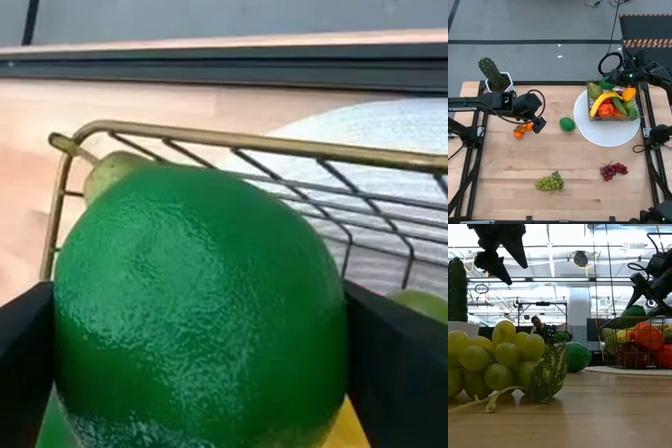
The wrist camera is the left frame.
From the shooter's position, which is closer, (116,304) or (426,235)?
(116,304)

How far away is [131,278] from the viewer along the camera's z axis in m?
0.081

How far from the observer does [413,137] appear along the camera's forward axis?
0.799 feet

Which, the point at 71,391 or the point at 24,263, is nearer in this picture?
the point at 71,391

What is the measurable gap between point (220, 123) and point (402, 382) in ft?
0.788

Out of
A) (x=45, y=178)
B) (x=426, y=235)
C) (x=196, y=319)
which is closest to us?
(x=196, y=319)

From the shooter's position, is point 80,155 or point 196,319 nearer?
point 196,319

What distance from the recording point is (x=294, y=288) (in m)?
0.085

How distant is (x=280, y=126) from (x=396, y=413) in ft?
0.706

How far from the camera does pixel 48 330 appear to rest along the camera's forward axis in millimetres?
89

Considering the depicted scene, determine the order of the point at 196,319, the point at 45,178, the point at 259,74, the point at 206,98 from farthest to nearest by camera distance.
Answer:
the point at 45,178, the point at 206,98, the point at 259,74, the point at 196,319

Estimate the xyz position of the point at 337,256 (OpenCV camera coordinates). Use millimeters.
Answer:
(57, 17, 264)

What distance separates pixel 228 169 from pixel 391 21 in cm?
97.3

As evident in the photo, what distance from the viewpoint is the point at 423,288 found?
242 millimetres

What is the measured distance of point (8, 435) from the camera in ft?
0.236

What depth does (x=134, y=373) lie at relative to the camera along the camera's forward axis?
0.078 m

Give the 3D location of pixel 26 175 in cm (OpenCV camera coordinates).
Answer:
(-17.8, -4.4, 41.5)

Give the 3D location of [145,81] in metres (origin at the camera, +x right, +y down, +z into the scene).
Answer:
(-0.057, -0.101, 0.341)

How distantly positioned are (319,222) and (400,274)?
0.047 meters

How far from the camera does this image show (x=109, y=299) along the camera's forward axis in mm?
81

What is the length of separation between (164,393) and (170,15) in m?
1.512

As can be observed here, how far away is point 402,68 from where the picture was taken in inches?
9.37
